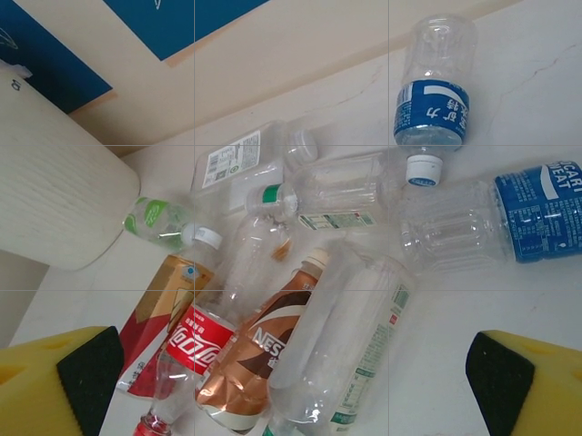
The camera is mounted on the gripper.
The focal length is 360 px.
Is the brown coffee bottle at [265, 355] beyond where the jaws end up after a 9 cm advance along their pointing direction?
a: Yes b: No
a: Yes
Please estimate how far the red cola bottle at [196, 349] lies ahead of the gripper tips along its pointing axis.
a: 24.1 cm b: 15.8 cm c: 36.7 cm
b: 15.8 cm
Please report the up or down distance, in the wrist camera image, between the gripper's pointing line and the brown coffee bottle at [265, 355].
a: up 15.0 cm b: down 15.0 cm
b: down 15.0 cm
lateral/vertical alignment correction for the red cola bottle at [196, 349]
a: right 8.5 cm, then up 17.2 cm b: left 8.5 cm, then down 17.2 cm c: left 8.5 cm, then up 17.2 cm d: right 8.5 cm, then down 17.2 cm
b: left 8.5 cm, then down 17.2 cm
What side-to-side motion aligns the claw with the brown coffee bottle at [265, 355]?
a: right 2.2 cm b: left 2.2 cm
b: left 2.2 cm
